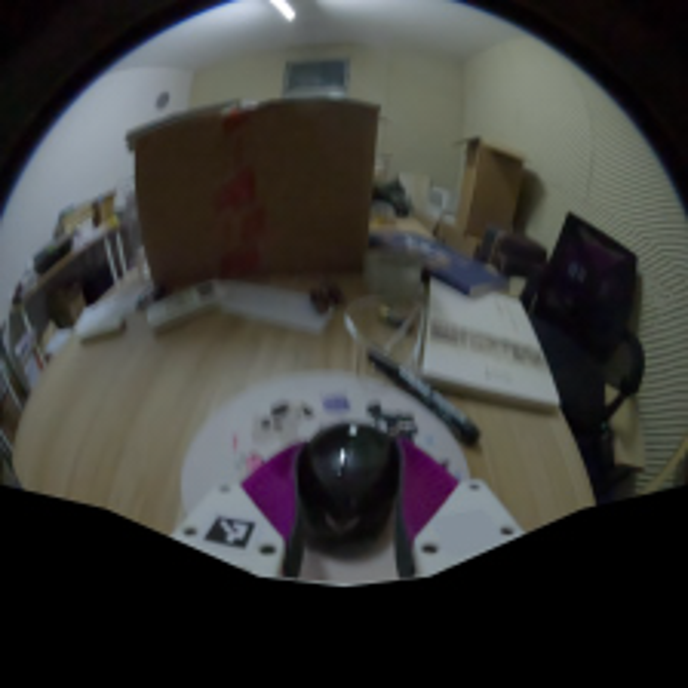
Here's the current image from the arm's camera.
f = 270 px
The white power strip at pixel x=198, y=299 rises 2 cm from the tabletop.
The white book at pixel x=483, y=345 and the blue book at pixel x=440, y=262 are 23 cm apart.
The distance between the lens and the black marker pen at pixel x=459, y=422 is 21 cm.
